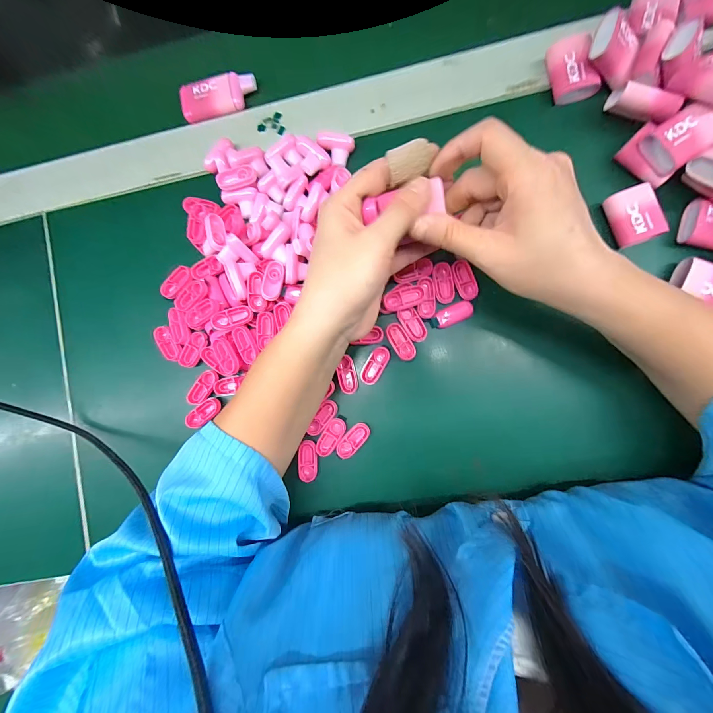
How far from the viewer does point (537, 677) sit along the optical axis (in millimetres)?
149

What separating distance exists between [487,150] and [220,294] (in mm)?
227

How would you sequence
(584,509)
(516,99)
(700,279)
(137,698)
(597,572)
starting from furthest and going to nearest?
(516,99), (700,279), (584,509), (597,572), (137,698)

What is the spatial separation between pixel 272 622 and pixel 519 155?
27.9cm

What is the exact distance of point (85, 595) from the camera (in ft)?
0.553

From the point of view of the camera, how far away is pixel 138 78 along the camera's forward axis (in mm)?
605

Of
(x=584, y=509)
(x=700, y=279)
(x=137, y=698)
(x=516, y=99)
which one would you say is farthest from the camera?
(x=516, y=99)

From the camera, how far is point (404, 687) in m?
0.134

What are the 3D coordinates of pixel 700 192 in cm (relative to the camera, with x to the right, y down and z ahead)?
(26.4, -12.6, 23.8)

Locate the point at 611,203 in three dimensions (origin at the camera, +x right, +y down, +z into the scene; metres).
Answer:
(0.205, -0.124, 0.250)

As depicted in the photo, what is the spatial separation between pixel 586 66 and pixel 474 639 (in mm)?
400

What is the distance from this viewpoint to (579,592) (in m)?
0.165

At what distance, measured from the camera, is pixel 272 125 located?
0.950 ft

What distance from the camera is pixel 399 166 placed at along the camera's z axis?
194 mm

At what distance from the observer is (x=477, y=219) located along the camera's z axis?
0.221 metres

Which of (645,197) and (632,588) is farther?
(645,197)

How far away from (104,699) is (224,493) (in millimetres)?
98

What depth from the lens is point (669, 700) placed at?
0.411 feet

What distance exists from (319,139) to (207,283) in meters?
0.160

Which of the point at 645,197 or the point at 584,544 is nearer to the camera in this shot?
the point at 584,544

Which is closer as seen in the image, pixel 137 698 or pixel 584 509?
pixel 137 698

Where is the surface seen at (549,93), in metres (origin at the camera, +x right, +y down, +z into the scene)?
(0.165, -0.225, 0.266)

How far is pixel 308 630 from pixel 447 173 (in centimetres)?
27.6
